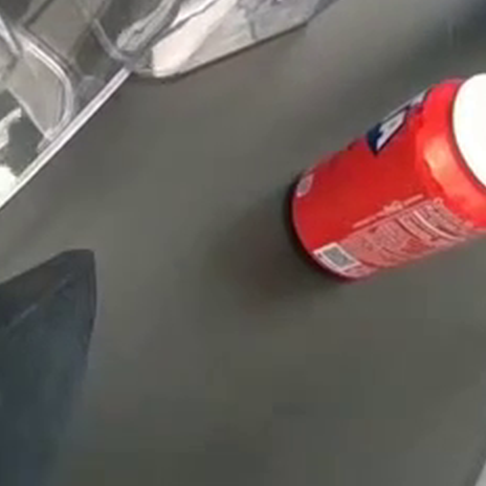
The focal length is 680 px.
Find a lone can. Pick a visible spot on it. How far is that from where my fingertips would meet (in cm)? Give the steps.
Where the fingertips would meet: at (307, 284), depth ≈ 11.0 cm
Lone can: at (426, 177), depth ≈ 26.3 cm
Ahead = object depth - fingertip depth = 26.3 - 11.0 = 15.3 cm
Right of the fingertips ≈ 6.0 cm
Down from the fingertips ≈ -1.5 cm
Straight-line distance = sqrt(ahead^2 + right^2 + down^2) = sqrt(15.3^2 + 6.0^2 + (-1.5)^2) = 16.5 cm
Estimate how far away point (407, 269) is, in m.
0.381
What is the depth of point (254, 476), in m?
0.305
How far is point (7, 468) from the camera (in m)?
0.078
